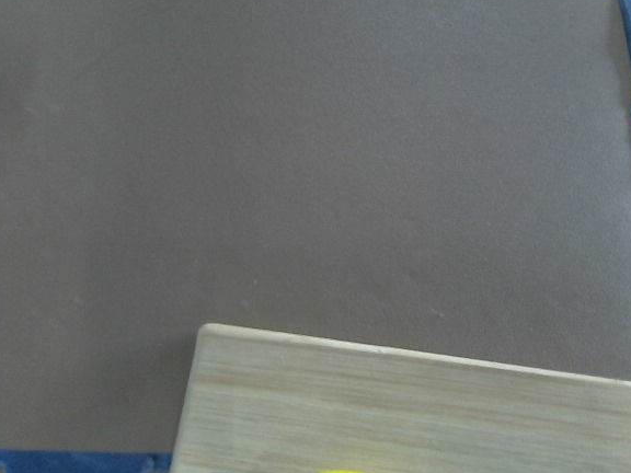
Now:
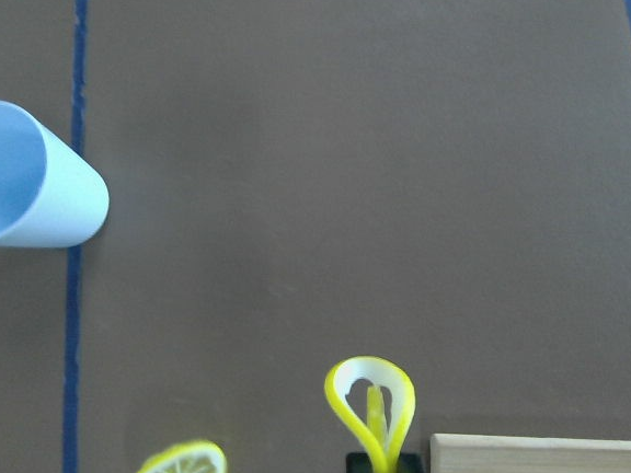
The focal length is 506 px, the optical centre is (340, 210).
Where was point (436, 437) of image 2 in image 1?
[208, 326]
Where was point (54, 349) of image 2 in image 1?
out of view
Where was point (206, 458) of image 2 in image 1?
out of view
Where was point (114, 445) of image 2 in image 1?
out of view
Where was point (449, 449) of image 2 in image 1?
[219, 339]
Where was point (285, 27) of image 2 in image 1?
out of view
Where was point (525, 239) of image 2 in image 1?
[403, 70]
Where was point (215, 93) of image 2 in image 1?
out of view
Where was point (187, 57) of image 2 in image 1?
out of view
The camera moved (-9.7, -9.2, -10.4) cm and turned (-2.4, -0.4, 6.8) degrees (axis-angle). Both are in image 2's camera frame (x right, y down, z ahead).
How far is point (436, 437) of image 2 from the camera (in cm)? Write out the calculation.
Match in image 1: (208, 326)
Lens distortion: small
Corrected for the turn = (208, 326) rotated by (2.4, 0.4, -6.8) degrees = (226, 318)
Disparity in x = 226 - 436 = -210 px
Pixels from centre = 226 - 340 = -114 px
Depth = (focal length · move right - pixels from centre · move ahead) / disparity = (506 · (-9.7) - (-114) · (-10.4)) / (-210) = (-4908.2 - 1185.6) / (-210) = -6093.8 / (-210) = 29.0 cm
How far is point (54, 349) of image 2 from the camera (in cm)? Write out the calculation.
Match in image 1: out of view, so can't triangulate
Depth ≈ 32.2 cm
